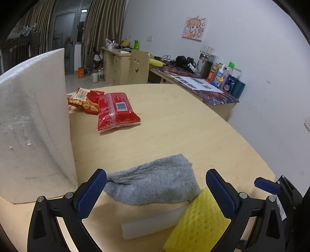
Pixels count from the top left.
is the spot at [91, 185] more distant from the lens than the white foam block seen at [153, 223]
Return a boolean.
false
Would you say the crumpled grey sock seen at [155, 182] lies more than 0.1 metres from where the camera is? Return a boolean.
true
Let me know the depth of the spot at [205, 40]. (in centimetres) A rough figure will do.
Estimated at 83 centimetres.
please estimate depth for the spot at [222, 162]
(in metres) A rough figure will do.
Estimated at 0.23 metres.
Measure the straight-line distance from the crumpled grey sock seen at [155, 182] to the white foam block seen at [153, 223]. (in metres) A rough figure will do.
roughly 0.06 metres
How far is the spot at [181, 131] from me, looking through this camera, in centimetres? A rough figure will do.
28 centimetres.
